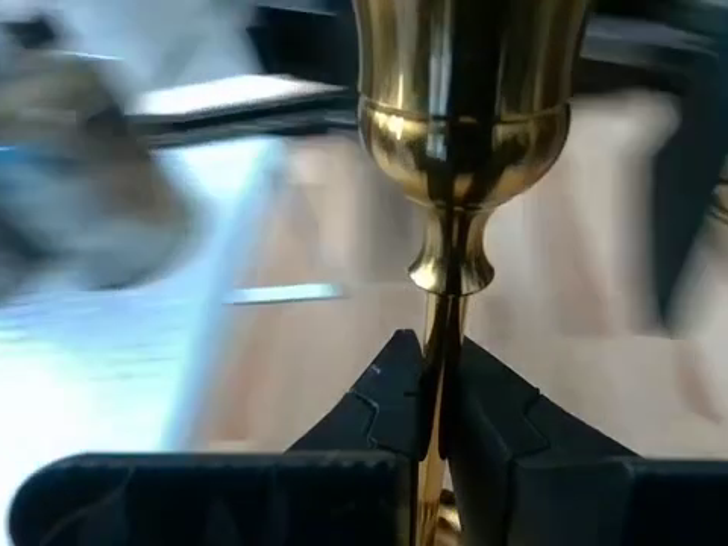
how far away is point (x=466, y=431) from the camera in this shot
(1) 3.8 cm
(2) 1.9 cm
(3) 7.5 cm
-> 3
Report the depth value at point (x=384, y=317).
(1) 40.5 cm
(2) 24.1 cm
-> 1
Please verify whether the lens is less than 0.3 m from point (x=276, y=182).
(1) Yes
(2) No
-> 2
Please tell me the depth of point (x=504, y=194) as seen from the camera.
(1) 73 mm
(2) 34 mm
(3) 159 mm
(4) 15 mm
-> 1
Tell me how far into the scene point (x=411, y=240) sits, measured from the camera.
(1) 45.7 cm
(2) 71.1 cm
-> 1
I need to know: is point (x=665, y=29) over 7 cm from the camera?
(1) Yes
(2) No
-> 1
